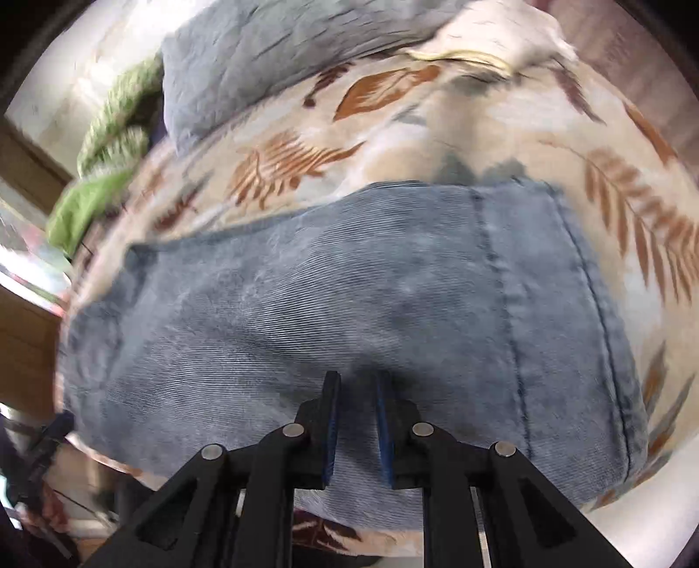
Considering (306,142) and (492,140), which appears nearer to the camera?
(492,140)

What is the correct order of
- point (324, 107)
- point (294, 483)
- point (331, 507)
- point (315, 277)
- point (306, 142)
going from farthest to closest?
point (324, 107) → point (306, 142) → point (315, 277) → point (331, 507) → point (294, 483)

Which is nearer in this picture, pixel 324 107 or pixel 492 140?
pixel 492 140

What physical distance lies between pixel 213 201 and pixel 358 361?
266 millimetres

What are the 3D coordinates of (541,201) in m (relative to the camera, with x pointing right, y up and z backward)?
(0.108, 0.062, -0.118)

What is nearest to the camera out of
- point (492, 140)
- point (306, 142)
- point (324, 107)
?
point (492, 140)

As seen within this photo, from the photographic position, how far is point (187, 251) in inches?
8.69

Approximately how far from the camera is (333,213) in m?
0.15

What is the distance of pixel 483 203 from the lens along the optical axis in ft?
0.42

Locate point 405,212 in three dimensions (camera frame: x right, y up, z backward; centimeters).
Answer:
(2.8, 5.2, -13.9)

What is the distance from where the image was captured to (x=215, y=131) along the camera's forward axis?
37.7cm

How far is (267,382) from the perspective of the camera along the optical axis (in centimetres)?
13.5

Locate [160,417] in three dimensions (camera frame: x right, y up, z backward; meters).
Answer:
(-0.146, -0.083, -0.152)

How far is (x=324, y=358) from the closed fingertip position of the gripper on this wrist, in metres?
0.02

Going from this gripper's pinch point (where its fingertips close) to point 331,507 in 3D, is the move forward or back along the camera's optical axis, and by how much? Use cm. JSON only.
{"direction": "back", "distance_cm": 2.6}

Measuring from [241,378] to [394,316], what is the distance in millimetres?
92

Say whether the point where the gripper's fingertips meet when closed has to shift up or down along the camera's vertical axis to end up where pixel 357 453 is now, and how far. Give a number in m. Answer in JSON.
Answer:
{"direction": "down", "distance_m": 0.029}

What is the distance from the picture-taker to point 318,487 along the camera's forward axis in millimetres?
64

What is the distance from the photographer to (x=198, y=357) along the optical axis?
0.504ft

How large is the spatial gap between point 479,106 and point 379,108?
10.9 cm

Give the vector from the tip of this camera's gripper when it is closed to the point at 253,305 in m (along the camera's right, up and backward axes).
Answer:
(-0.062, 0.038, -0.026)

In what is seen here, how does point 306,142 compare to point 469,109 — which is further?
point 306,142

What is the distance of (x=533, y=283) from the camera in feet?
0.36

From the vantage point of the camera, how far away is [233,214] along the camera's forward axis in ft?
0.75

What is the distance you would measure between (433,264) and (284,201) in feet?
0.47

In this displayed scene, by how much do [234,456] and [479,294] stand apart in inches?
4.74

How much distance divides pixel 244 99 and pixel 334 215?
1.320 ft
